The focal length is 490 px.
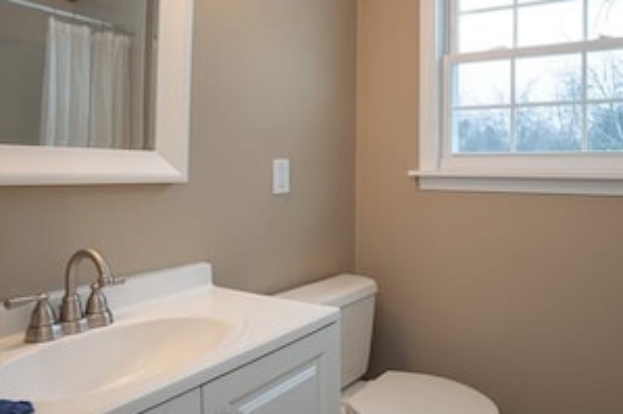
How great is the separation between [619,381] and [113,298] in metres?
1.53

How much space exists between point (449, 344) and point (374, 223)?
0.56 meters

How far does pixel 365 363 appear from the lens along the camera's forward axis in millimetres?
1855

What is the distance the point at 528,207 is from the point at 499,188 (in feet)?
0.41

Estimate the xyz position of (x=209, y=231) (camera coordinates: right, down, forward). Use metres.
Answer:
(-0.26, 0.06, 1.56)

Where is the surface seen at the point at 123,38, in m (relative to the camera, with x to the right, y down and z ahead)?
(-0.44, -0.44, 1.37)

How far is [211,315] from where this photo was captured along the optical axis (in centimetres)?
130

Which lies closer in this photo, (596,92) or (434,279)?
(596,92)

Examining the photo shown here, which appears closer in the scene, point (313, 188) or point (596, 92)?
point (596, 92)

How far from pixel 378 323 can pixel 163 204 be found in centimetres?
100

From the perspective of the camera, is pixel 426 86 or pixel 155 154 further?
pixel 426 86

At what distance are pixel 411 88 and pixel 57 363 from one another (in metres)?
1.37

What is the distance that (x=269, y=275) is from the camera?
1.73 metres

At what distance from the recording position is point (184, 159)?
1452mm

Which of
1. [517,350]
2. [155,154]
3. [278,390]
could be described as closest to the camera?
[278,390]

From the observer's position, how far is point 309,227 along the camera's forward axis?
187 centimetres

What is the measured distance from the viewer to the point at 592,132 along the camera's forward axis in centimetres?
153

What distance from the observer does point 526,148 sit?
1686 millimetres

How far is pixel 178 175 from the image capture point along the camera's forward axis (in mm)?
1440

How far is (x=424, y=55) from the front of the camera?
5.99ft

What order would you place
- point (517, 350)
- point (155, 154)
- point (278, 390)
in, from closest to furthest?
point (278, 390)
point (155, 154)
point (517, 350)

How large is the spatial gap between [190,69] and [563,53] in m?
1.24

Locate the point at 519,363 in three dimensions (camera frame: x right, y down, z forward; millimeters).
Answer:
(766, 568, 1690)
